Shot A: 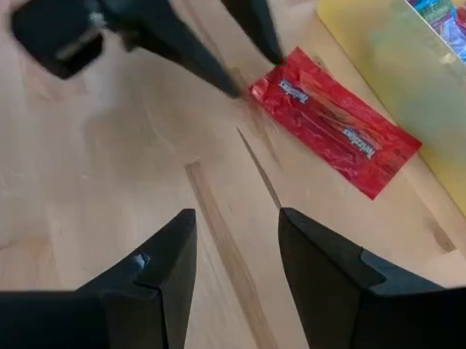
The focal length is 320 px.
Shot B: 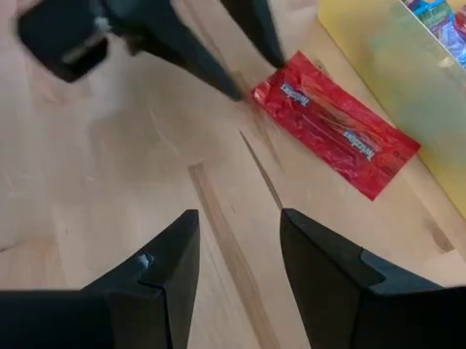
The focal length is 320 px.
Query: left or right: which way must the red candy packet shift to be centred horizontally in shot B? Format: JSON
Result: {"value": "left"}
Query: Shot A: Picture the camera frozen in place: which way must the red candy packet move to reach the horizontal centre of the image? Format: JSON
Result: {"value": "left"}
